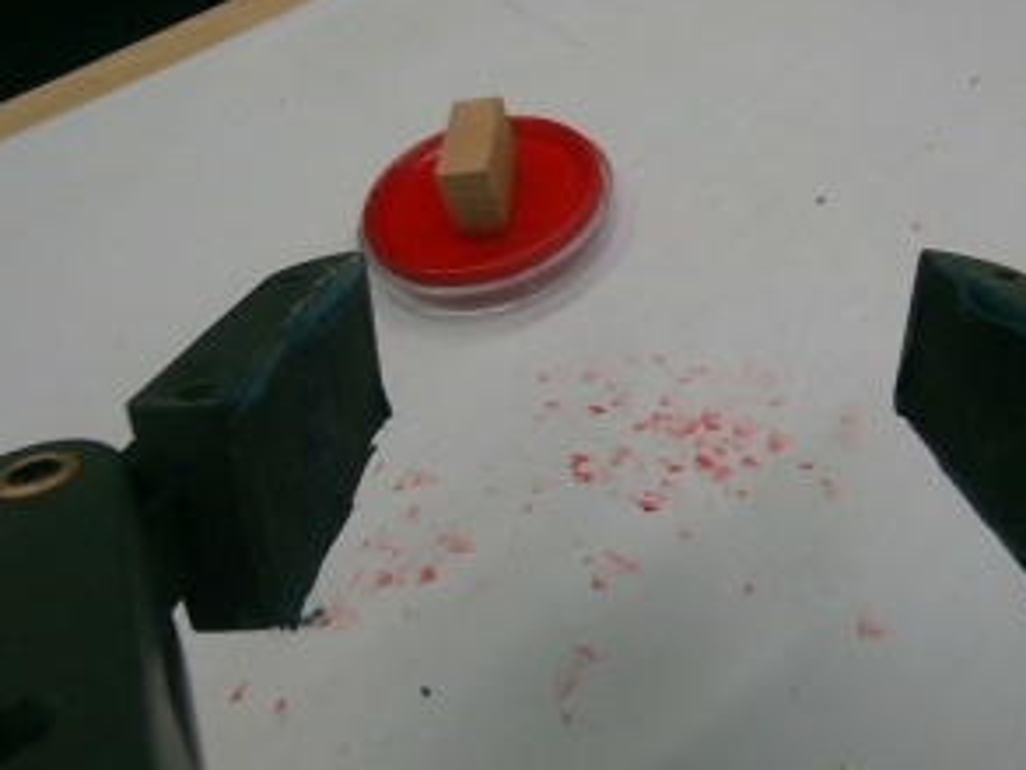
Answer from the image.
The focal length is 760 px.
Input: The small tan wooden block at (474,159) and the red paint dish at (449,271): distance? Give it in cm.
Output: 3.1 centimeters
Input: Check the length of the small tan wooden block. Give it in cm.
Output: 4.0 centimeters
